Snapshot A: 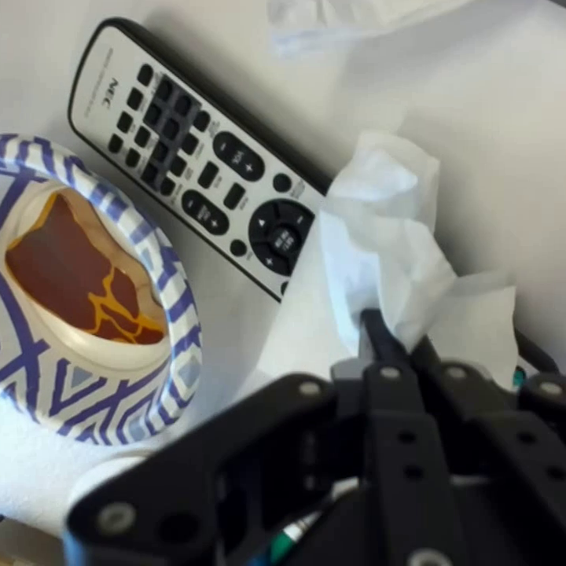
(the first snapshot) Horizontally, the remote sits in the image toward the left.
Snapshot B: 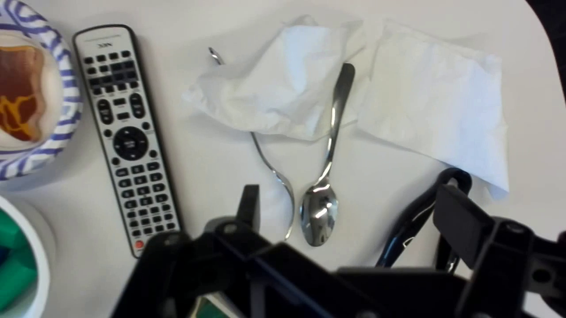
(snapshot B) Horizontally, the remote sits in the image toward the left.
